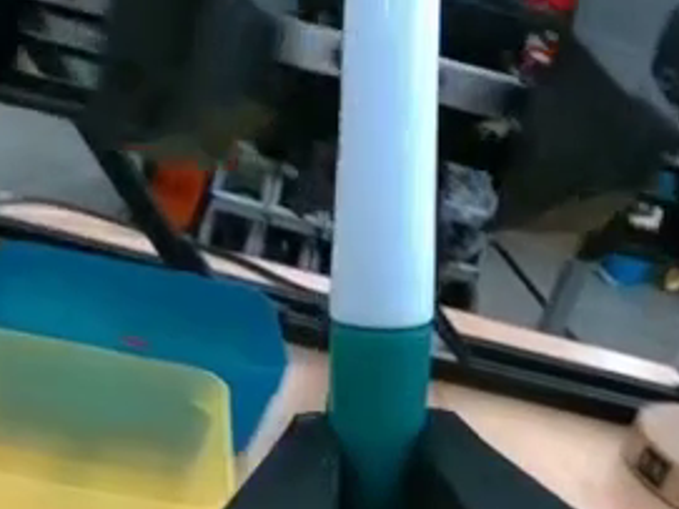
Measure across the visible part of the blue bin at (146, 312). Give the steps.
Physical size ≈ 20.0 cm
Opposite edges: (0, 249), (276, 385)
Size in the image = sqrt((276 - 0)^2 + (385 - 249)^2) = 308 px
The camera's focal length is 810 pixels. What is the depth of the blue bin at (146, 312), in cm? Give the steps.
Distance from the camera = focal length * physical size / size in the image = 810 * 20.0 / 308 = 52.6 cm
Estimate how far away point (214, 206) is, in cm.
232.4
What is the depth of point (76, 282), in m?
0.543
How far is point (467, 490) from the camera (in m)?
0.080
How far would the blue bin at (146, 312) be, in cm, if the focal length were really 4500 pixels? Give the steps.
Distance from the camera = focal length * physical size / size in the image = 4500 * 20.0 / 308 = 292.2 cm
